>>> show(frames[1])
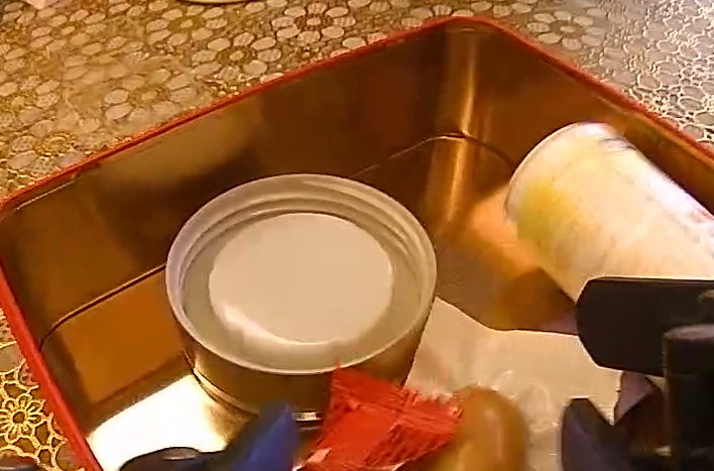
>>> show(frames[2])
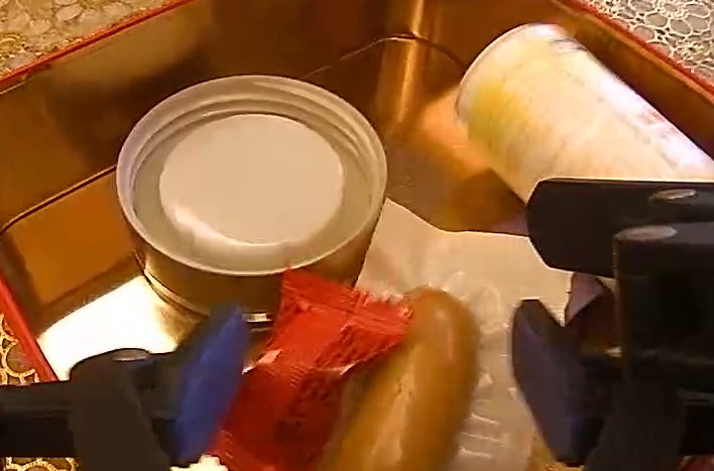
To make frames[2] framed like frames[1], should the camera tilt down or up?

up

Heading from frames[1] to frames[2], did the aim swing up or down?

down

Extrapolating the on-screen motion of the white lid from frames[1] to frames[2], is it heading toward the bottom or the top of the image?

the top

